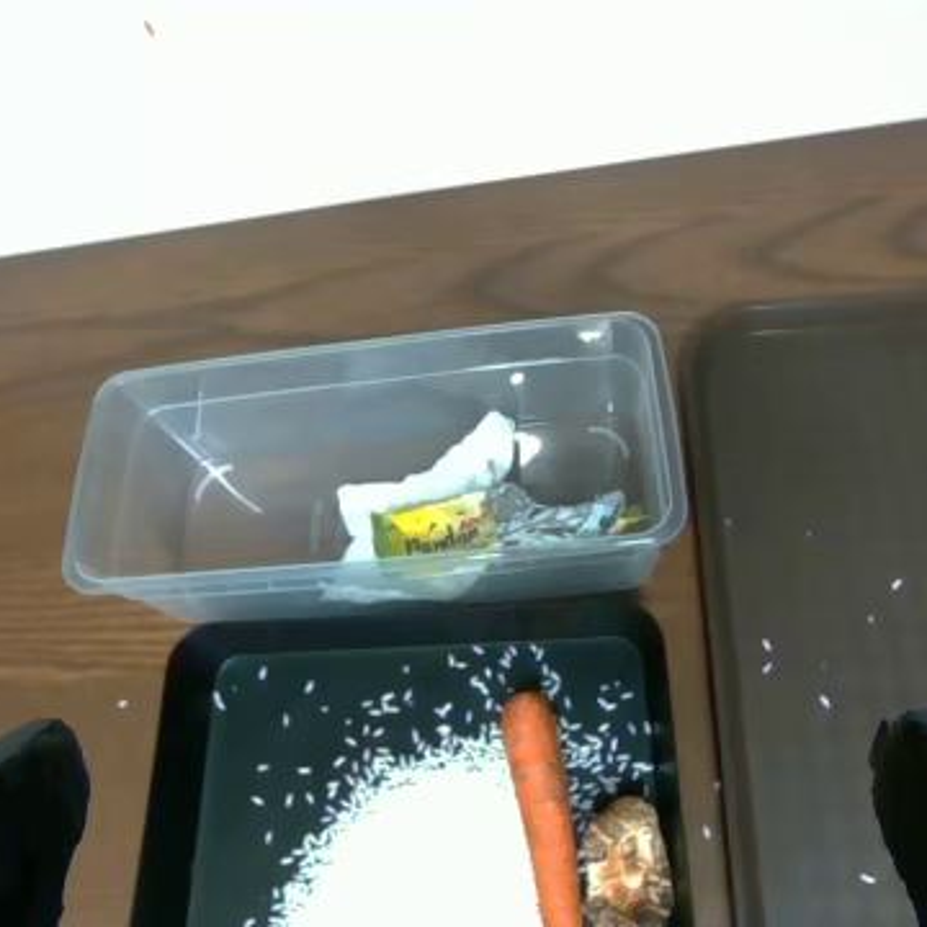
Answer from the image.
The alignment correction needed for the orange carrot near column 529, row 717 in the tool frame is 0.025 meters right and 0.232 meters down.
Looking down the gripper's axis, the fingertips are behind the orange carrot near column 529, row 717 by 0.256 meters.
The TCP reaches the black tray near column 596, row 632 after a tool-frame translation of 0.064 meters right, 0.216 meters down and 0.306 meters forward.
